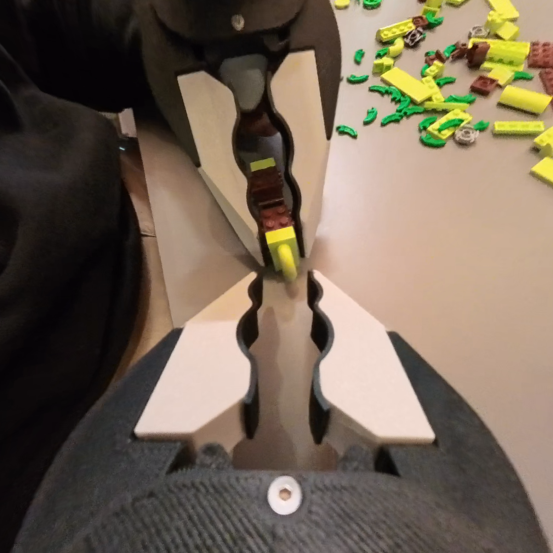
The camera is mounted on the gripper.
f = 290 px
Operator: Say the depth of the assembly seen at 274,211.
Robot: Around 17.0 centimeters
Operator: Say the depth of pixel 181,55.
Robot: Around 14.5 centimeters
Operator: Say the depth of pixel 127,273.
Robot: Around 20.2 centimeters
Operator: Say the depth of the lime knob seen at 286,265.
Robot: Around 16.1 centimeters
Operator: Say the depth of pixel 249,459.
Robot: Around 13.8 centimeters
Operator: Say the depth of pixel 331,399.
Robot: Around 6.8 centimeters
